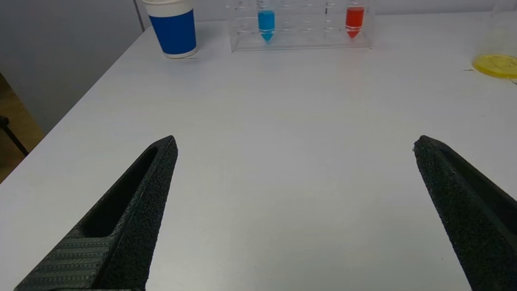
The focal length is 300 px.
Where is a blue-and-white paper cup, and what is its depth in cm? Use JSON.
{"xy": [169, 6], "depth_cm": 46.0}
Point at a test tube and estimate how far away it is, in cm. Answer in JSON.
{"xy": [265, 13], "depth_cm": 50.2}
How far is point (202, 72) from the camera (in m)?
0.476
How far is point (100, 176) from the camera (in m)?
0.308
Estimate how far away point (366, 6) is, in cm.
51.4
